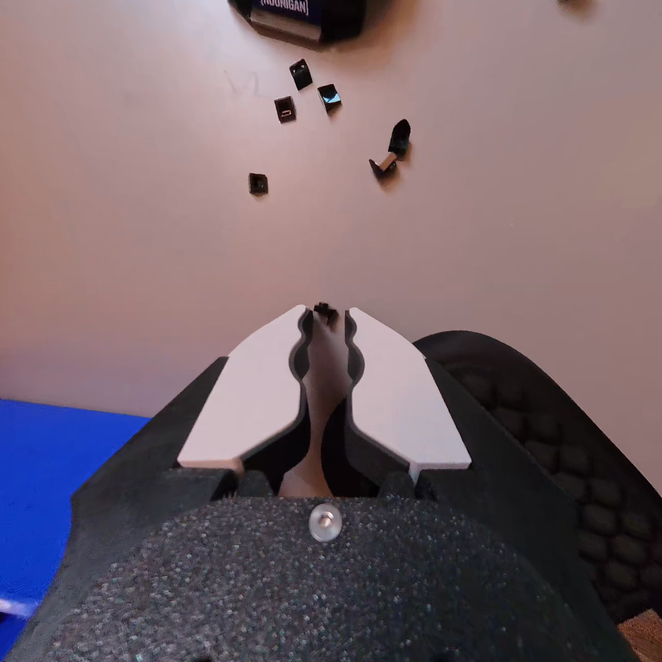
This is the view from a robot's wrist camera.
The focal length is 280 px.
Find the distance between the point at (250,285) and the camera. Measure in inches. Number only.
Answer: 5.9
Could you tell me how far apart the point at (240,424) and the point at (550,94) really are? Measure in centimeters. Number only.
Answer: 17.8
